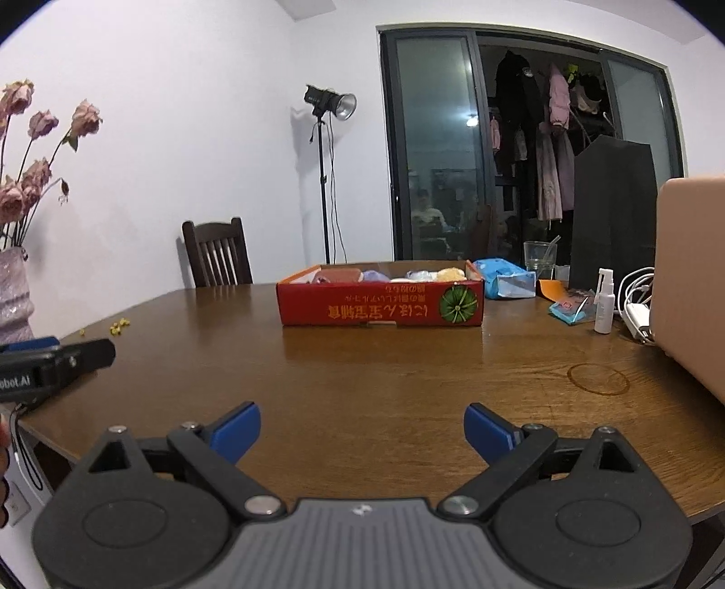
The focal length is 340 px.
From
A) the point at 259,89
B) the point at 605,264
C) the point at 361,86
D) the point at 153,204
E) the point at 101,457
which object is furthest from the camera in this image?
the point at 361,86

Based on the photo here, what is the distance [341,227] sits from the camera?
82.01 inches

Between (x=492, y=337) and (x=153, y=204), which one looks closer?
(x=492, y=337)

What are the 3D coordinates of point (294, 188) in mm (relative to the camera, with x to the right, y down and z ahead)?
(-443, -887, 2009)

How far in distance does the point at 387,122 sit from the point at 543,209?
6.091 feet

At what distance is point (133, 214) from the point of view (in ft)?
2.639

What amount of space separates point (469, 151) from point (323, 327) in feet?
6.409

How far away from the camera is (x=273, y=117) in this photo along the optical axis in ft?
5.331

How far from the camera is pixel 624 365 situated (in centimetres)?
31.1

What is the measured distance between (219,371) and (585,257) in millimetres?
699

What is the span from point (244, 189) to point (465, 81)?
1.611 m

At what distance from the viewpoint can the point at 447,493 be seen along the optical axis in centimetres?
18.8

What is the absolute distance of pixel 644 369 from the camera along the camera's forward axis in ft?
0.958

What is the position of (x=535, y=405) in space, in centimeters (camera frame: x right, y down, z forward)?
(15.5, 7.1, 27.0)

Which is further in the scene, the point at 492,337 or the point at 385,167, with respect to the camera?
the point at 385,167

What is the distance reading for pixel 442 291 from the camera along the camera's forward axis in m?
0.472

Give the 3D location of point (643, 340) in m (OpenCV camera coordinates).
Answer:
(0.403, 0.019, 0.360)

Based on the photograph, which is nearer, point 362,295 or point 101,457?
point 101,457

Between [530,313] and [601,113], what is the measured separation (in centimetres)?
320.9

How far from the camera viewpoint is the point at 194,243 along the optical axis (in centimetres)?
102.0

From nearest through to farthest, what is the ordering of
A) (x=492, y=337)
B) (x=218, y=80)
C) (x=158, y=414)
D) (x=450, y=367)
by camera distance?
(x=158, y=414) → (x=450, y=367) → (x=492, y=337) → (x=218, y=80)

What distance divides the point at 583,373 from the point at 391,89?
220.2 centimetres

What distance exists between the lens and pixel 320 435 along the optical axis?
260 mm
